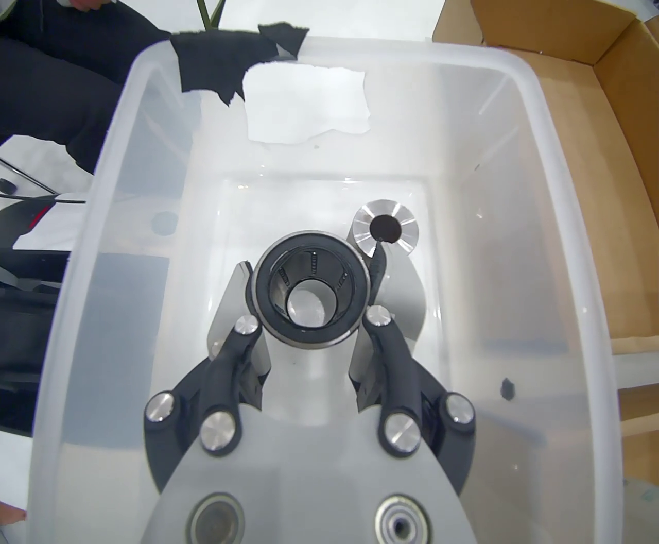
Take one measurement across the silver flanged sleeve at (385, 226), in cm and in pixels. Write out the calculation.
True size ≈ 3.9 cm
Edges: (350, 230), (417, 224)
Size in pixels = sqrt((417 - 350)^2 + (230 - 224)^2) = 67 px
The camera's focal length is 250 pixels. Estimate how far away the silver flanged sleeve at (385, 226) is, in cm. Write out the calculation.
Distance = focal length * true size / size in pixels = 250 * 3.9 / 67 = 14.6 cm
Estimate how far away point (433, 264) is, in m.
0.19
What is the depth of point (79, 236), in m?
0.09
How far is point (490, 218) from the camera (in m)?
0.13
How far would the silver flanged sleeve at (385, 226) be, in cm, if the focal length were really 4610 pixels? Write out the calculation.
Distance = focal length * true size / size in pixels = 4610 * 3.9 / 67 = 268.3 cm
